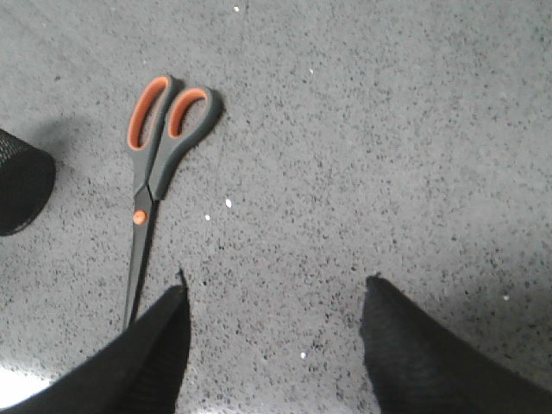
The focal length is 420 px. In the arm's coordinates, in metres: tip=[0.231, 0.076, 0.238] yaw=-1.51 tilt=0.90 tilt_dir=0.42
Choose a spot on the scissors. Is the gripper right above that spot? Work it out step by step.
Scissors: at (158, 141)
Spot straight below the gripper: (379, 354)
Offset right in the image ≈ -0.144 m
Offset up in the image ≈ 0.163 m
Image right, in the arm's axes = (cos(yaw), sin(yaw)) = (cos(-1.51), sin(-1.51)) = (0.061, -0.998)
Image up, in the arm's axes = (-sin(yaw), cos(yaw)) = (0.998, 0.061)
Move = offset right × image right + offset up × image up = -0.144 × (0.061, -0.998) + 0.163 × (0.998, 0.061) = (0.154, 0.154) m
Goal = tip + move = (0.231, 0.076) + (0.154, 0.154) = (0.385, 0.230) m
Distance to move = √(0.154² + 0.154²) = 0.218 m
Lined up (within 0.02 m)? 0.218 ≥ 0.02, so no
